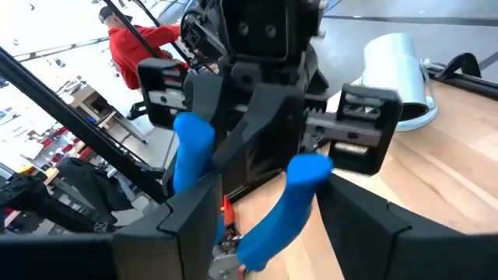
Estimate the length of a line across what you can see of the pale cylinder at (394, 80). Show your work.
Real size ≈ 20.1 cm
Edges: (375, 38), (417, 128)
Size in pixels = √((417 - 375)² + (128 - 38)²) = 99 px
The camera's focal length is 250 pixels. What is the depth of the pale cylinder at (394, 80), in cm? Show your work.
Depth = focal length · real size / size in pixels = 250 · 20.1 / 99 = 50.8 cm
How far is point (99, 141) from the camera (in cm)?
60.4
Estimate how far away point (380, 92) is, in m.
0.143
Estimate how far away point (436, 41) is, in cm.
208.8
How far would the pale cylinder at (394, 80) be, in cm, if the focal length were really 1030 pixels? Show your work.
Depth = focal length · real size / size in pixels = 1030 · 20.1 / 99 = 209.1 cm
